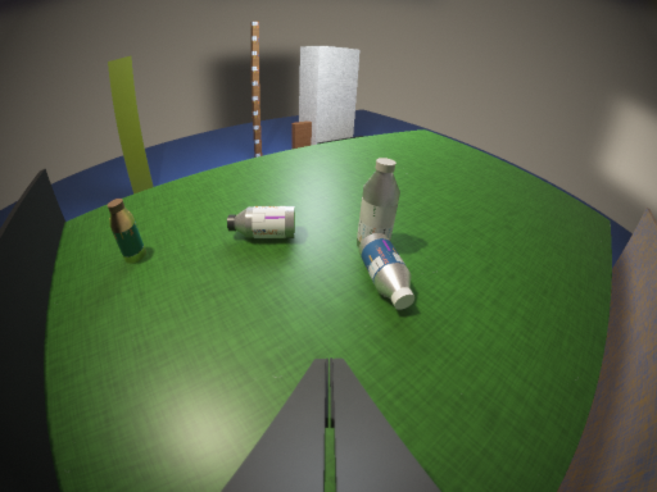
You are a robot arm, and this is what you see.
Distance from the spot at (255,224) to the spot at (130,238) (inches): 9.1
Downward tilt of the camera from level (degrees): 38
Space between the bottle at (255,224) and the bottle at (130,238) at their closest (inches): 6.7
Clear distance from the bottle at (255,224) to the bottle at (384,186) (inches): 4.4
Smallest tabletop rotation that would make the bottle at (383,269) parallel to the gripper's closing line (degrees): 77
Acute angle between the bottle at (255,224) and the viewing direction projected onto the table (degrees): 84
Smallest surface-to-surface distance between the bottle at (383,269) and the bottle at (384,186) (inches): 0.4
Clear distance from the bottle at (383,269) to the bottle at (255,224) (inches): 4.5
